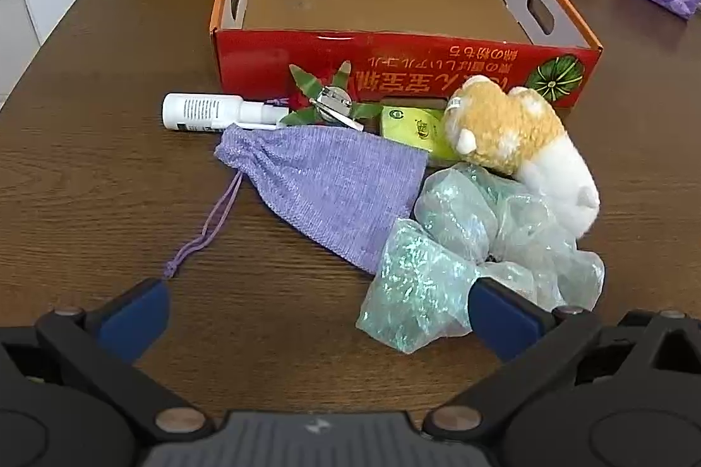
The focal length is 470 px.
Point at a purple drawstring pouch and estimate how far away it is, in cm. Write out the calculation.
Pixel: (343, 185)
Edge pixels: (260, 130), (405, 217)
Apparent size = sqrt((405 - 260)^2 + (217 - 130)^2) = 169 px
Actual size ≈ 11.5 cm
Depth = focal length * actual size / apparent size = 470 * 11.5 / 169 = 32.0 cm
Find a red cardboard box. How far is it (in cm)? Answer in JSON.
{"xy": [424, 11], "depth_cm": 49.8}
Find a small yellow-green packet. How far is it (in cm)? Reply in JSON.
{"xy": [410, 125], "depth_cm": 35.0}
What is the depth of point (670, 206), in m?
0.336
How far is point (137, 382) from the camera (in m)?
0.068
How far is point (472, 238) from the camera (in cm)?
26.8
